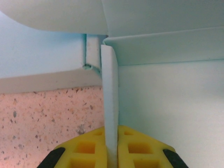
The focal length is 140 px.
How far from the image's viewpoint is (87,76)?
8.7 centimetres

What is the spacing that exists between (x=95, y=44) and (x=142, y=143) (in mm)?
59

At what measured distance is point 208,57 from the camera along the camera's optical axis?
3.60 inches

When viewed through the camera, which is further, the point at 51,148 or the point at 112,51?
the point at 51,148

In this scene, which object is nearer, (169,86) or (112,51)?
(112,51)

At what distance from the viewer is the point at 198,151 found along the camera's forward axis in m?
0.09

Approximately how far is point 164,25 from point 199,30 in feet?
0.06

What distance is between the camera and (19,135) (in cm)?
11.7

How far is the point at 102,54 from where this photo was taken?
0.247 ft

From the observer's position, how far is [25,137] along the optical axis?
116 millimetres

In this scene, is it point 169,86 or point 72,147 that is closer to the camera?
point 72,147

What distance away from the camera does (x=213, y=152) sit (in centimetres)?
8.8

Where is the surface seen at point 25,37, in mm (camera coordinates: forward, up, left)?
(77, 27, 50)

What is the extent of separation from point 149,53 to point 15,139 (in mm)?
131

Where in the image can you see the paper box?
(110, 87)

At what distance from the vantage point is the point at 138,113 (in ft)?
0.34

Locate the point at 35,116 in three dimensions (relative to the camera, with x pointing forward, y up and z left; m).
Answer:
(0.117, -0.028, 0.066)

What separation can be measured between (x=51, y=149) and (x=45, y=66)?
7.5 cm
